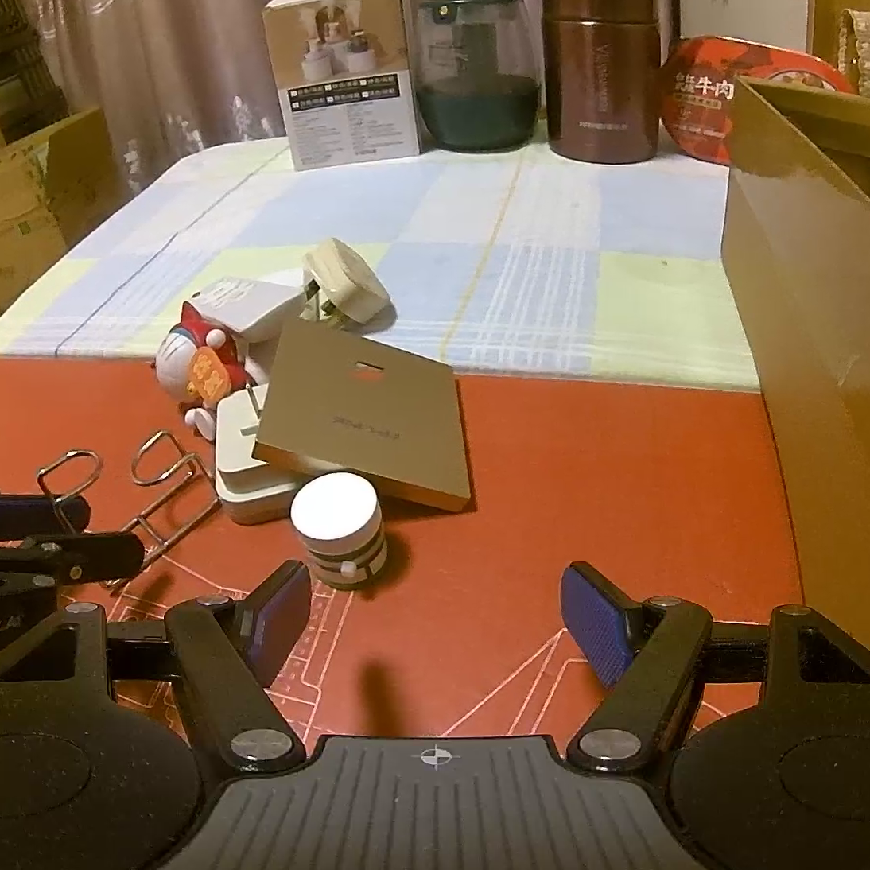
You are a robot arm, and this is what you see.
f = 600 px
Width-wise, the small white-lidded jar at (x=337, y=518) comes in at 2.9 cm.
The distance from the camera to the small white-lidded jar at (x=337, y=518) is 20.1 cm.
The distance from the camera to the brown cardboard box at (x=363, y=406) is 24.9 cm.
